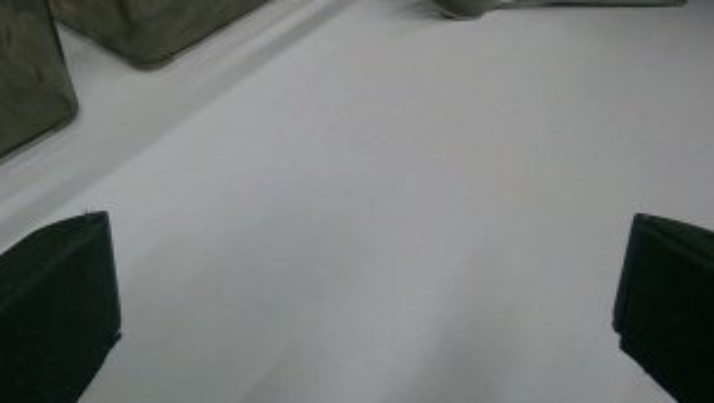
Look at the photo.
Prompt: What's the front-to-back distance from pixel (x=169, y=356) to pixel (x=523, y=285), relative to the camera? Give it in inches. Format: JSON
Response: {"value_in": 1.3}

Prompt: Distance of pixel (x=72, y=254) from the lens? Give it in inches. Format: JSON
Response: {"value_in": 2.7}

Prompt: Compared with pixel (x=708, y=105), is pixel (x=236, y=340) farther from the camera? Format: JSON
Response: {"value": false}

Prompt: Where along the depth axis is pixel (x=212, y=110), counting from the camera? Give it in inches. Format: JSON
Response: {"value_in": 7.9}

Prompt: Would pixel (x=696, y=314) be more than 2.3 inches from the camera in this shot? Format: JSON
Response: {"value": true}

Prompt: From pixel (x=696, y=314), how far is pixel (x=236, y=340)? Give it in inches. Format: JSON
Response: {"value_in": 4.2}

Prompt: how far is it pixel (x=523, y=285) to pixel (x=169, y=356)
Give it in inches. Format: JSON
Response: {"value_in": 4.3}

